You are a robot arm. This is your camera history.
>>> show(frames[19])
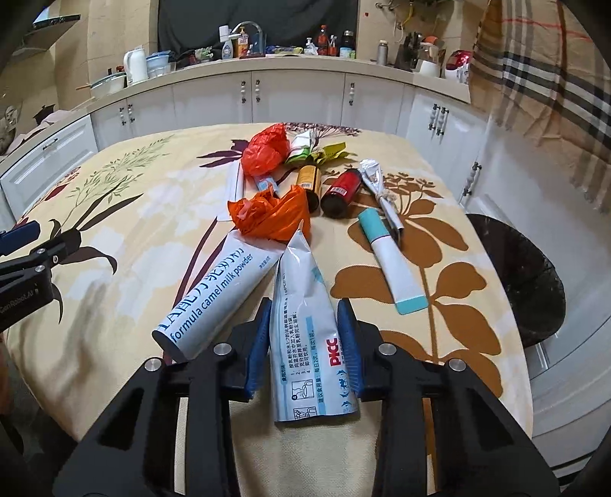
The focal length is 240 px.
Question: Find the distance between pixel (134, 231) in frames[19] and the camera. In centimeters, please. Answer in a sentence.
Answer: The estimated depth of pixel (134, 231) in frames[19] from the camera is 18.2 centimeters.

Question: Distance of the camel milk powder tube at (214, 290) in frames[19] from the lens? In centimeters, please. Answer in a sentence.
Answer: Measured from the camera, the camel milk powder tube at (214, 290) in frames[19] is 11.0 centimeters away.

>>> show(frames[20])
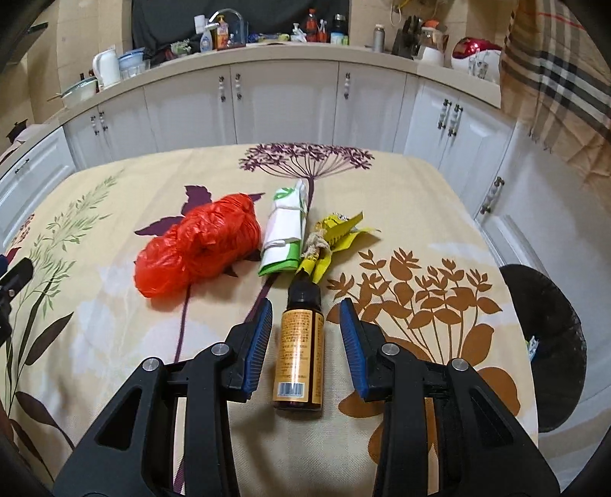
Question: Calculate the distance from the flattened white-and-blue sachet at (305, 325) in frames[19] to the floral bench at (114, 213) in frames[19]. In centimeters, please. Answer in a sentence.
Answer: The floral bench at (114, 213) in frames[19] lies at a distance from the flattened white-and-blue sachet at (305, 325) in frames[19] of about 25.2 centimeters.

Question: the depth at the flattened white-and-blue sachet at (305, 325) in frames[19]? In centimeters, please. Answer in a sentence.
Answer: The distance from the camera to the flattened white-and-blue sachet at (305, 325) in frames[19] is 10.3 centimeters.

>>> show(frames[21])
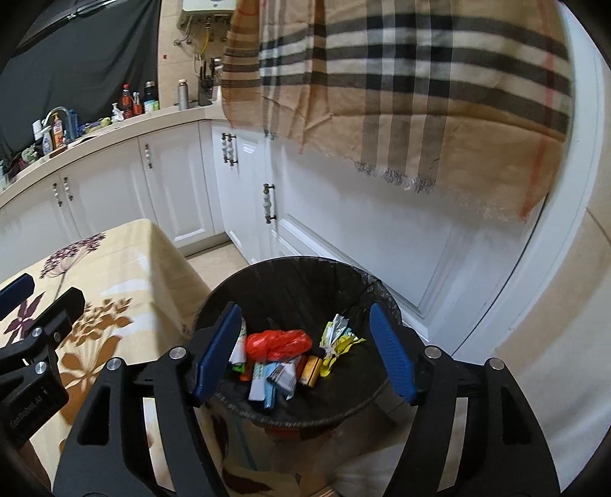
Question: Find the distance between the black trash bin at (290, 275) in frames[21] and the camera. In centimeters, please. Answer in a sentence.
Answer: The camera sees the black trash bin at (290, 275) in frames[21] at a depth of 40.1 centimeters.

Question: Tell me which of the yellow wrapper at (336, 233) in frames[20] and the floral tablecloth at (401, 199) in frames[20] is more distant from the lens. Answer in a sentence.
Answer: Checking the yellow wrapper at (336, 233) in frames[20] against the floral tablecloth at (401, 199) in frames[20], the farther from the camera turns out to be the floral tablecloth.

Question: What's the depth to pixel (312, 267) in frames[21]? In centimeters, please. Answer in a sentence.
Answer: Pixel (312, 267) in frames[21] lies at roughly 40.0 centimeters from the camera.

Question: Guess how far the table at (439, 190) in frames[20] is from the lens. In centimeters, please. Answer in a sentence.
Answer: The distance from the camera to the table at (439, 190) in frames[20] is 24.4 centimeters.

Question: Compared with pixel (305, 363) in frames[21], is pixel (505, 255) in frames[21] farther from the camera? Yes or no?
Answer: No.

